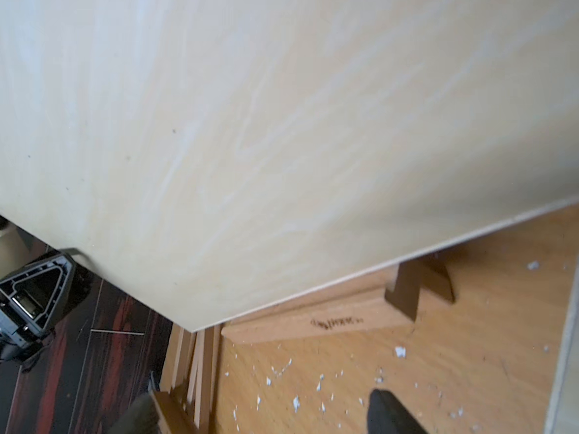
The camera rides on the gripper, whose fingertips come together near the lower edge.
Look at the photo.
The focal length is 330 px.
axial distance tip to the pale board near (251,114) - 5.9 cm.
wrist cam up-down from the tool axis to the pale board near (251,114) - Up: 6.8 cm.
lateral gap from the jaws to the pale board near (251,114) - Left: 0.5 cm.
